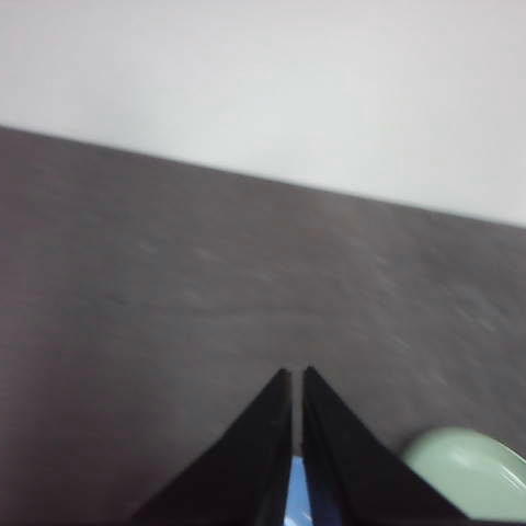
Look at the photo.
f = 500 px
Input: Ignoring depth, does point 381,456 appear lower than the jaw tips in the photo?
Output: Yes.
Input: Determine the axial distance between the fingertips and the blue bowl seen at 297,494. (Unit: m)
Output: 0.214 m in the pointing direction.
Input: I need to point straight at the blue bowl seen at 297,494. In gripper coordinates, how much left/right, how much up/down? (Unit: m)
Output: The gripper should go 0.001 m to the left and 0.252 m down.
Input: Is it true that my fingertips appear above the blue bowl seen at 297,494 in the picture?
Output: Yes.
